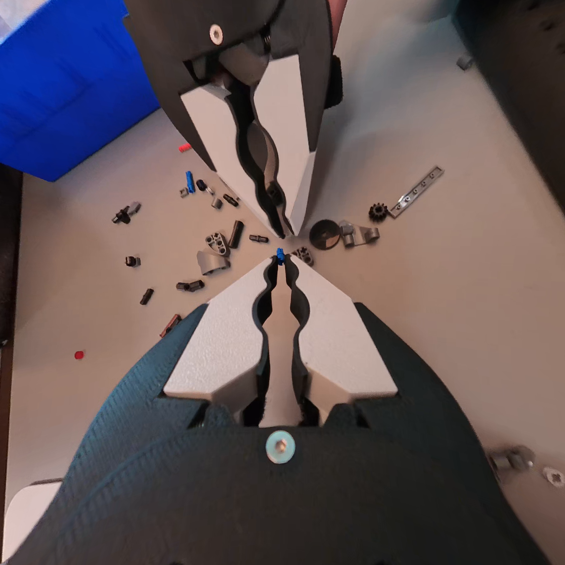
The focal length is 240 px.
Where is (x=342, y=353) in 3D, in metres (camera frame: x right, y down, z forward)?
(0.019, 0.022, 0.074)

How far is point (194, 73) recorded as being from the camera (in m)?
0.120

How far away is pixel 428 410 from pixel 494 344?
12.9cm

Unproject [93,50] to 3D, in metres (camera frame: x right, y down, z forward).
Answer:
(-0.163, -0.199, 0.204)

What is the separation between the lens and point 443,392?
0.064 m

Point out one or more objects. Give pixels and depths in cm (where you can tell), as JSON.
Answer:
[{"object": "small blue pin", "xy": [280, 254]}, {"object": "blue bin", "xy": [61, 91], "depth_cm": 22.1}, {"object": "black gear", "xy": [378, 211], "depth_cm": 17.9}, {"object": "black disc", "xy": [324, 235], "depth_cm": 18.7}]

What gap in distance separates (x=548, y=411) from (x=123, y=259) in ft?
1.137

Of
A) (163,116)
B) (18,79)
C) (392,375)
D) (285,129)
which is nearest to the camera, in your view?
(392,375)

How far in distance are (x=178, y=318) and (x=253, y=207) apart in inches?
4.69

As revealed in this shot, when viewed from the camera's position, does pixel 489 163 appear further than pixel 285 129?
Yes

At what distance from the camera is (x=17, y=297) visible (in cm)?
27.7

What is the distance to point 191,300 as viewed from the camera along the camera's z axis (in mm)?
213

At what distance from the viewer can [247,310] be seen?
0.300 feet

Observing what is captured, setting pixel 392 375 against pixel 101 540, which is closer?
pixel 101 540

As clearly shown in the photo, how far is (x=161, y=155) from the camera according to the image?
0.256 m

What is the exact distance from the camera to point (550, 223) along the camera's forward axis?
0.494ft

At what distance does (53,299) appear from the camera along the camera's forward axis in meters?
0.260

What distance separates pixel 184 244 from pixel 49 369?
0.192 metres
